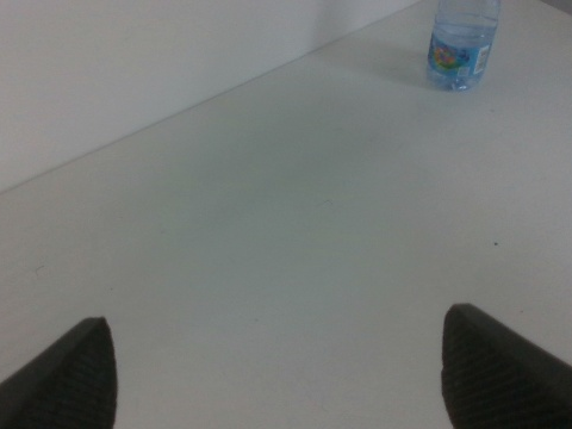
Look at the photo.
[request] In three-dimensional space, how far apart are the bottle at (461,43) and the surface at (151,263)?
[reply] 39.4 centimeters.
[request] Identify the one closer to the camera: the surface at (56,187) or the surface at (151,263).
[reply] The surface at (151,263).
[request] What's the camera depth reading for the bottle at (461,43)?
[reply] 58.3 centimeters.
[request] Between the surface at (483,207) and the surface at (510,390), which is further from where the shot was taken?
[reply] The surface at (483,207).
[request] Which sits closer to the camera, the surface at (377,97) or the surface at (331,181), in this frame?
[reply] The surface at (331,181).
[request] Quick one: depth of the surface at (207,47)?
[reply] 59.2 centimeters.
